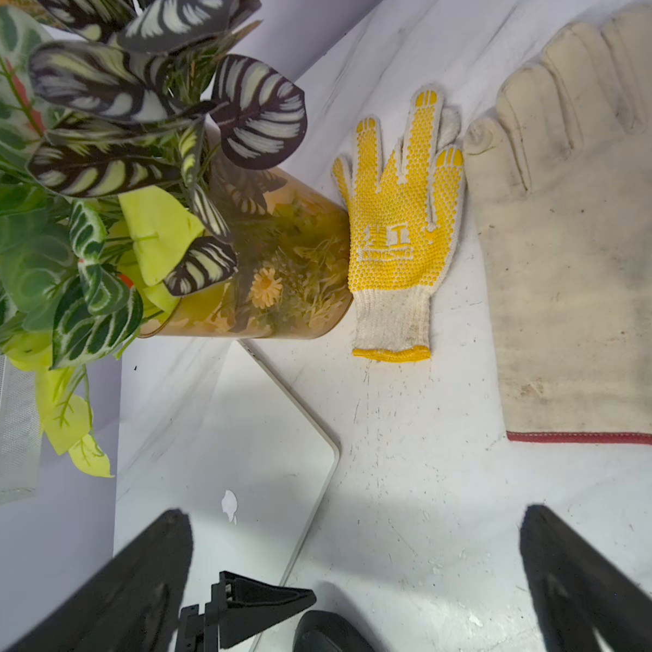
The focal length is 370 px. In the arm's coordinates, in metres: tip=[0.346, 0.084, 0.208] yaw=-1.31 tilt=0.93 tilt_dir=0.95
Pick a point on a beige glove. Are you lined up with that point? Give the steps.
Beige glove: pixel (634, 349)
Going straight down, the gripper lands at: (543, 452)
Offset right in the image ≈ 0.055 m
Offset up in the image ≈ 0.058 m
Image right, in the arm's axes = (cos(yaw), sin(yaw)) = (cos(-1.31), sin(-1.31)) = (0.258, -0.966)
Image up, in the arm's axes = (-sin(yaw), cos(yaw)) = (0.966, 0.258)
Move = offset right · image right + offset up · image up = 0.055 · (0.258, -0.966) + 0.058 · (0.966, 0.258) = (0.070, -0.038) m
Target = tip + move = (0.346, 0.084) + (0.070, -0.038) = (0.416, 0.046) m
Distance to move = √(0.070² + (-0.038)²) = 0.080 m
Lined up (within 0.02 m)? 0.080 ≥ 0.02, so no
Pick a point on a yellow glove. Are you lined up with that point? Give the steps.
Yellow glove: pixel (406, 205)
Going straight down, the gripper lands at: (543, 452)
Offset right in the image ≈ -0.089 m
Offset up in the image ≈ 0.186 m
Image right, in the arm's axes = (cos(yaw), sin(yaw)) = (cos(-1.31), sin(-1.31)) = (0.258, -0.966)
Image up, in the arm's axes = (-sin(yaw), cos(yaw)) = (0.966, 0.258)
Move = offset right · image right + offset up · image up = -0.089 · (0.258, -0.966) + 0.186 · (0.966, 0.258) = (0.157, 0.134) m
Target = tip + move = (0.346, 0.084) + (0.157, 0.134) = (0.503, 0.218) m
Distance to move = √(0.157² + 0.134²) = 0.206 m
Lined up (within 0.02 m)? 0.206 ≥ 0.02, so no
